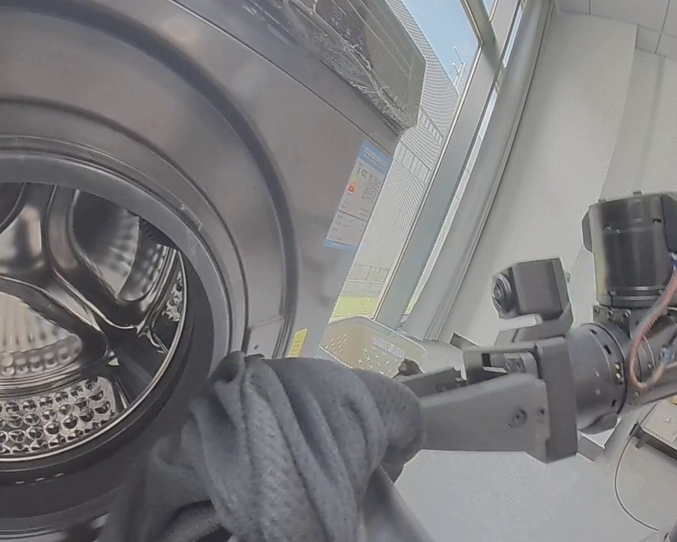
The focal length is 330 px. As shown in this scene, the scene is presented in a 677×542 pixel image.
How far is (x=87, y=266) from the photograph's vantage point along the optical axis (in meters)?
0.41

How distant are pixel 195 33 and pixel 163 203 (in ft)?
0.34

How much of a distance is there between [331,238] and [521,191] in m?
2.02

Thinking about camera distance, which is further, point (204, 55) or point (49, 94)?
point (204, 55)

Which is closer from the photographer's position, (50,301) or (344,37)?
(344,37)

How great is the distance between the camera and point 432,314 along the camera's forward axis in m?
1.97

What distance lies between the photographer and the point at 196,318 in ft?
0.95

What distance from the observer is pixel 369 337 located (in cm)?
104.4

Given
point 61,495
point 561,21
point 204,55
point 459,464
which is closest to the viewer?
point 204,55

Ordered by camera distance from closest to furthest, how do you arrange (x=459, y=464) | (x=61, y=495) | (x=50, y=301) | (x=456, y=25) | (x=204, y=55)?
(x=204, y=55), (x=61, y=495), (x=50, y=301), (x=459, y=464), (x=456, y=25)

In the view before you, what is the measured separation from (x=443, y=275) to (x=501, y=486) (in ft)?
3.96

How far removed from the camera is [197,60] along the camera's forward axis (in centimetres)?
16.2

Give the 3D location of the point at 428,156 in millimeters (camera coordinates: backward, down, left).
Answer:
(-1772, -639, -509)

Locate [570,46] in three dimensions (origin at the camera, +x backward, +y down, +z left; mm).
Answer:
(-1735, -1539, -1620)

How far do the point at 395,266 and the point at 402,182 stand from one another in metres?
0.51

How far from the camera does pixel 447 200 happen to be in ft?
5.92

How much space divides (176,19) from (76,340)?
517 millimetres

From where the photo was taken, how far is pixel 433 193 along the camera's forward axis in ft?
5.98

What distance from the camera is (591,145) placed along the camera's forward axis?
170.7 centimetres

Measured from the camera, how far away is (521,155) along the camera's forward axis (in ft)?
6.27

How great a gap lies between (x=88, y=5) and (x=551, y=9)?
297.0 centimetres

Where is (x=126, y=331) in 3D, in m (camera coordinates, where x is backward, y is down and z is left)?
(-0.503, 0.105, 0.366)

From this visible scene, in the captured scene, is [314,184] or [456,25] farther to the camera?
[456,25]
